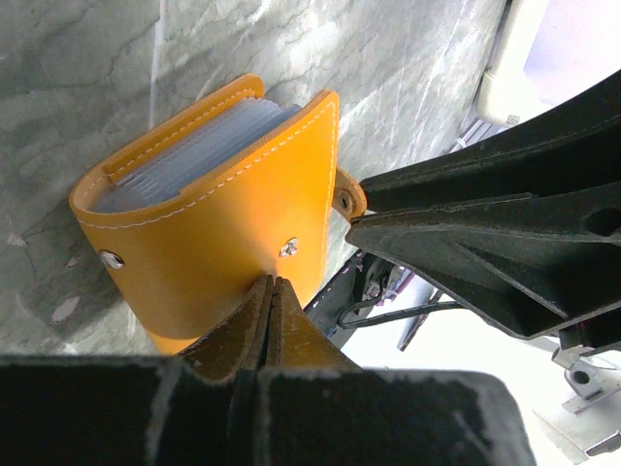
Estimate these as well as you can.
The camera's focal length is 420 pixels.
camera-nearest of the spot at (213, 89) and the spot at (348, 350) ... The spot at (213, 89)
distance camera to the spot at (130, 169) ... 10.6 cm
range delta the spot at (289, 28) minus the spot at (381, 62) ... -6.8 cm
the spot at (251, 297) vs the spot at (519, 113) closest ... The spot at (251, 297)
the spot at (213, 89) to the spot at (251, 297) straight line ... 6.3 cm
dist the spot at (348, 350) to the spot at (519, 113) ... 28.6 cm
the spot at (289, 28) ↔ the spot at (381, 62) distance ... 8.1 cm
